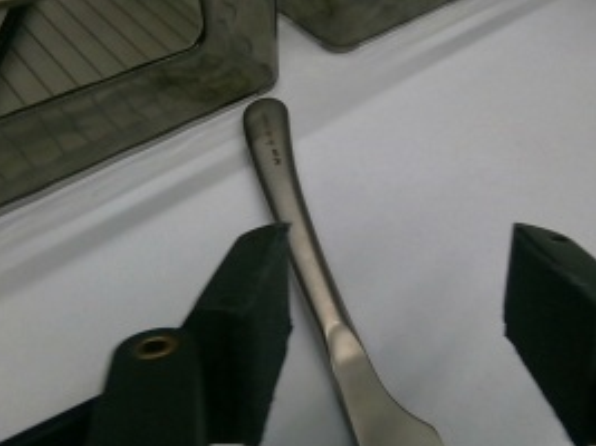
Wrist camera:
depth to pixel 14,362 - 14 centimeters
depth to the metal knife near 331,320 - 14 centimeters
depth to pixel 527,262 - 8 centimeters
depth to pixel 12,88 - 21 centimeters
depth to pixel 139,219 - 17 centimeters
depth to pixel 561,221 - 17 centimeters
